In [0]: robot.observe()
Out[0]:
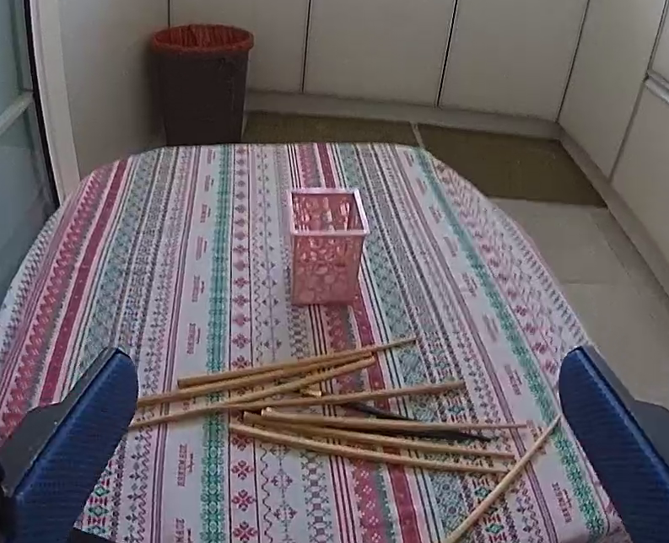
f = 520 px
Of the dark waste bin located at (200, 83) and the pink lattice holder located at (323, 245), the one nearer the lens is the pink lattice holder.
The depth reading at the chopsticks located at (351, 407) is 462 millimetres.
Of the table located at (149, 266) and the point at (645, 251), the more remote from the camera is the point at (645, 251).
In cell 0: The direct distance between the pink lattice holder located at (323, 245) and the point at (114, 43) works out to 763 millimetres.
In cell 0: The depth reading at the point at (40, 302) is 499 millimetres.
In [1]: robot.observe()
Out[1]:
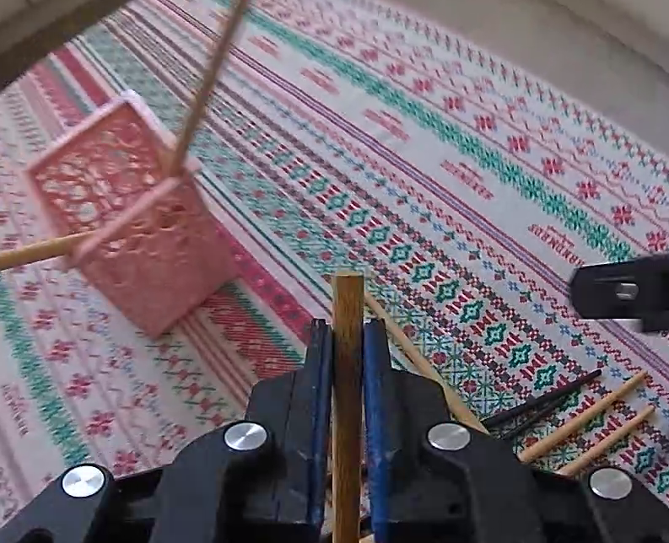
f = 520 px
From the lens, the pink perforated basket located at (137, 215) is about 206 millimetres away.
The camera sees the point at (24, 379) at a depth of 282 millimetres.
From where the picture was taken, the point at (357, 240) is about 307 millimetres away.
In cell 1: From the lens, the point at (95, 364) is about 284 millimetres away.
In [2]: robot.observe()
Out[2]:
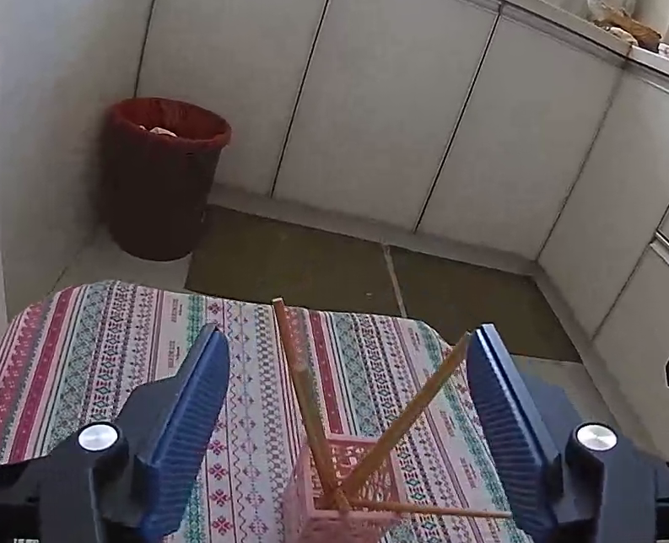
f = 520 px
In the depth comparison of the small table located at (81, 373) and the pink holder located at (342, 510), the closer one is the pink holder.
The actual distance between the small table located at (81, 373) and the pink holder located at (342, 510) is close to 306 millimetres.
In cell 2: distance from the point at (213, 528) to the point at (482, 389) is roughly 373 millimetres
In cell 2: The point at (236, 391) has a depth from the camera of 538 millimetres.
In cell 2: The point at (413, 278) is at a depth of 1368 millimetres.
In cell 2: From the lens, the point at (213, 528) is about 398 millimetres away.
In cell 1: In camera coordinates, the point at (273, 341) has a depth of 281 millimetres.
